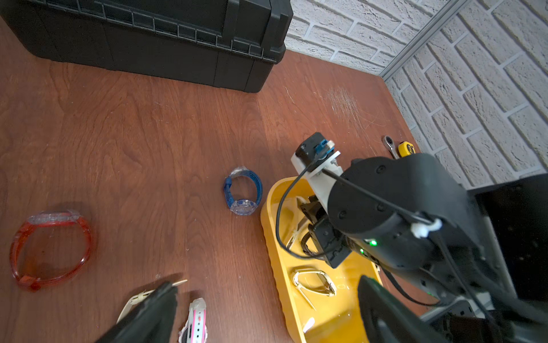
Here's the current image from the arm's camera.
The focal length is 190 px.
From where the picture was taken, the pale watch @ column 327, row 286 is about 0.323 m away.
The pale watch @ column 327, row 286 and point column 217, row 47 are 0.420 m apart.
The depth of point column 349, row 25 minus the depth of point column 147, row 270 comes out to 0.336 m.
Point column 57, row 77 and point column 186, row 305 differ in depth, and the closer of them is point column 186, row 305.
Relative to the camera, point column 217, row 47 sits at a depth of 0.322 m.
The camera is separated from point column 339, row 67 by 0.671 m.
